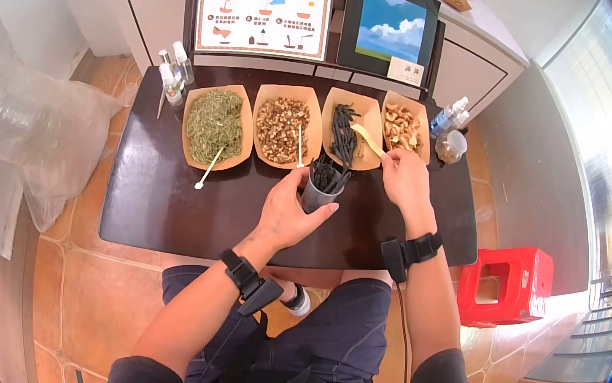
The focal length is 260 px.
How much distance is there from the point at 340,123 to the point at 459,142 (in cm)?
27.3

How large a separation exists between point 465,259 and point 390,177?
28.8 centimetres

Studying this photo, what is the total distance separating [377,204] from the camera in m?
0.52

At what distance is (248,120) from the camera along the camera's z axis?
44.1 cm

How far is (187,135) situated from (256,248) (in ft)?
0.75

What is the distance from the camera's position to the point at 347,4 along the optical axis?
0.46 meters

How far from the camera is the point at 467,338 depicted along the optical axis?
93.6cm

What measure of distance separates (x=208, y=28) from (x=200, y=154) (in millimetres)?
307

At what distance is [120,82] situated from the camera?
98.5 centimetres

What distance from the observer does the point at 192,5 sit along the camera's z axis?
0.42m

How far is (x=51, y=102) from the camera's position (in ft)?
1.72

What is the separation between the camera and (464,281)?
941 millimetres

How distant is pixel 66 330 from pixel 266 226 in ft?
3.83

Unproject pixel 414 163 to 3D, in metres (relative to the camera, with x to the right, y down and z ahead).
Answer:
(0.169, -0.042, 0.374)

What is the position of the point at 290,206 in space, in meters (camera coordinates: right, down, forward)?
(-0.022, 0.020, 0.366)

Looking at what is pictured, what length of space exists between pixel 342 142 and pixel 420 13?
15.68 inches

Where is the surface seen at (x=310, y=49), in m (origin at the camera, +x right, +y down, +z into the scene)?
(0.021, -0.318, 0.521)

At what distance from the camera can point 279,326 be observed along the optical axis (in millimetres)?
812

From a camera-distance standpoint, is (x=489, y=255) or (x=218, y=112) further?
(x=489, y=255)
